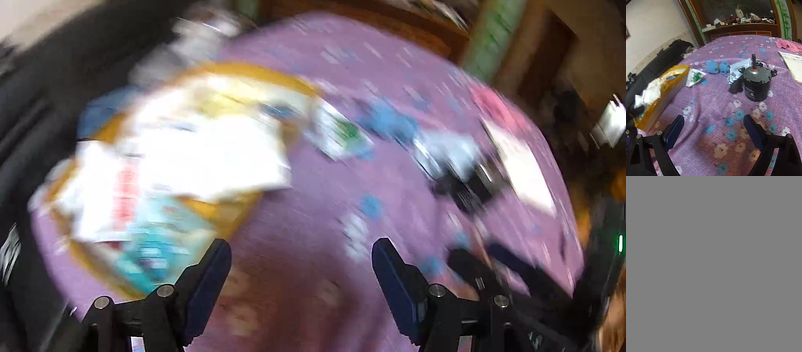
Is the separation between the black motor at (757, 83) and the camera under 10 centimeters? -> no
Report the depth value at pixel (781, 95). -> It's about 13.9 centimeters away.
10 centimeters — is the purple flowered cloth at (712, 95) closer than that to the camera? -> no
Guess how far pixel (759, 144) is from the lens. -> Estimated at 5.6 centimeters.
Distance to pixel (710, 22) exceeds distance to pixel (692, 111) by how much? -> Pixel (710, 22) is 97.2 centimeters farther back.
